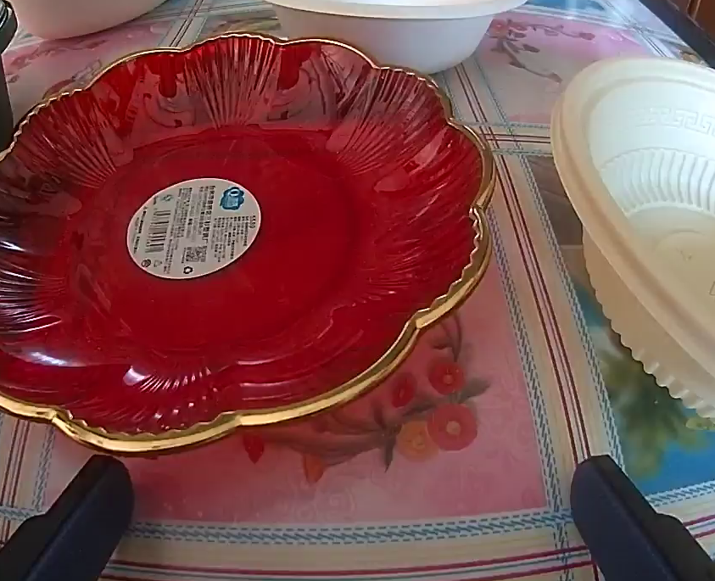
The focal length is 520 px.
### Given point x=158, y=45 and point x=198, y=332, return the one closer to the camera.
A: point x=198, y=332 B: point x=158, y=45
A

### Depth to point x=289, y=42, please.
A: 9.4 cm B: 5.2 cm C: 17.1 cm
C

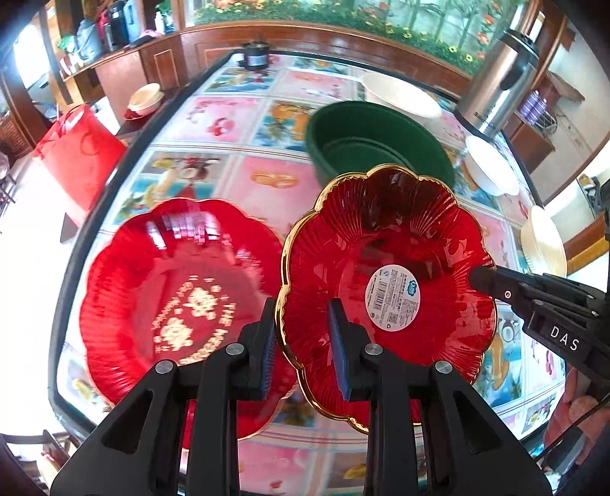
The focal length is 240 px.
### Given point x=413, y=310 and point x=248, y=321, return the one closer to the camera.
A: point x=413, y=310 B: point x=248, y=321
A

### Depth to point x=313, y=333, please.
A: 5.6 cm B: 8.1 cm C: 4.0 cm D: 11.5 cm
D

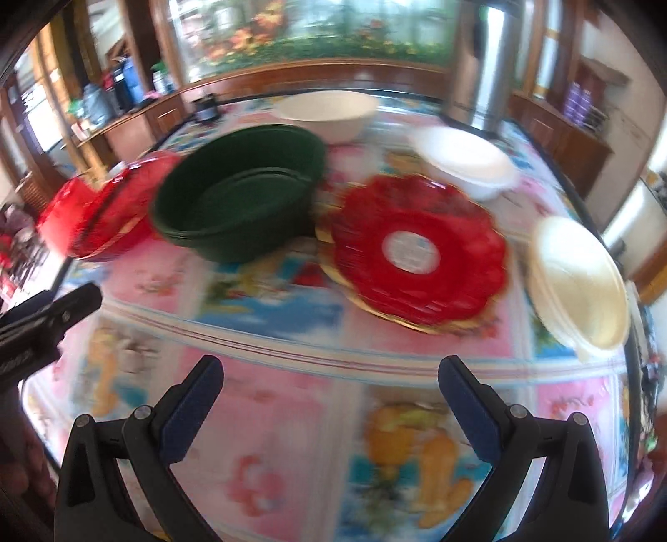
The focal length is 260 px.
### Given point x=391, y=305 and point x=362, y=83, return the one closer to the camera.
A: point x=362, y=83 B: point x=391, y=305
B

### Depth to point x=465, y=183, please.
A: 40.4 cm B: 21.2 cm
B

